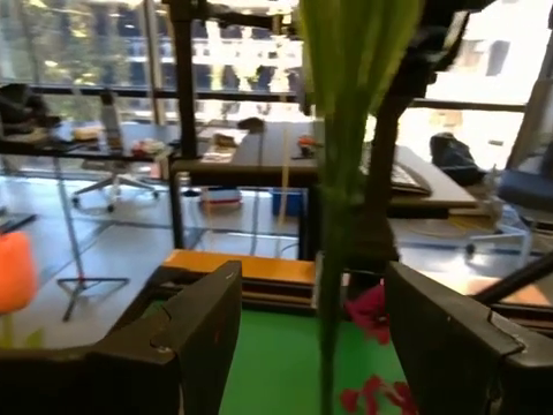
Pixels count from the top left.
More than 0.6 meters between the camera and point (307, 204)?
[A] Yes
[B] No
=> [A] Yes
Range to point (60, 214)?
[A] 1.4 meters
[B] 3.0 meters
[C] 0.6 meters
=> [B] 3.0 meters
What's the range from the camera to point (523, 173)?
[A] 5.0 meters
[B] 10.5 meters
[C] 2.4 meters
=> [C] 2.4 meters
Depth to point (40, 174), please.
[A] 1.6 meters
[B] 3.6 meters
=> [B] 3.6 meters
